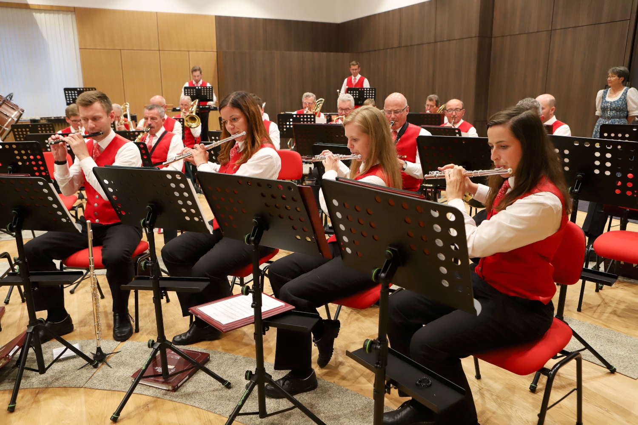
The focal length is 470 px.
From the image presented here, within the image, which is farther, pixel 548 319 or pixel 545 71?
pixel 545 71

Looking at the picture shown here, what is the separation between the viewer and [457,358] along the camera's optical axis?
1.80 metres

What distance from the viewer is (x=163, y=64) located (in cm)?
1073

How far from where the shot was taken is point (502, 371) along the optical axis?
8.22 ft

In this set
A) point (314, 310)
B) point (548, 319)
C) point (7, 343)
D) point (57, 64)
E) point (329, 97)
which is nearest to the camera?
point (548, 319)

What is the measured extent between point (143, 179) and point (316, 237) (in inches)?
34.3

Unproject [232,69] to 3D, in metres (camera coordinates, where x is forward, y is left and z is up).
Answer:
(10.81, 1.99, 3.29)

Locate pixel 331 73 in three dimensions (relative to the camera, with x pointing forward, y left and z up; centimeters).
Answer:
(1173, -30, 347)

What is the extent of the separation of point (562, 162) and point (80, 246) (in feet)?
9.53

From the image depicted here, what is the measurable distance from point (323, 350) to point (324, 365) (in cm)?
11

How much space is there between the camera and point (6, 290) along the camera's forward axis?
3.68 meters

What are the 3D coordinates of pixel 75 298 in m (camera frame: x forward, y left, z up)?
(3.53, 1.82, -0.65)

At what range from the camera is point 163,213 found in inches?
88.3

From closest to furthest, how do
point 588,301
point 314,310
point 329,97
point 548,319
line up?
point 548,319
point 314,310
point 588,301
point 329,97

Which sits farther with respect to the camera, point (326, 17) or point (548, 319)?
point (326, 17)

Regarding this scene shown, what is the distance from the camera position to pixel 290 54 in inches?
438

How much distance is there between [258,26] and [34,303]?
9921 mm

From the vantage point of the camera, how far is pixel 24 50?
962 centimetres

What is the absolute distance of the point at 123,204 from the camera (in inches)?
91.0

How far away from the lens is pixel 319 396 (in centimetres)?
232

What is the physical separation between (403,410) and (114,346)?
1830mm

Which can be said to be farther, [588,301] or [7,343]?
[588,301]

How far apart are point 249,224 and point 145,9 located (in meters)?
10.2
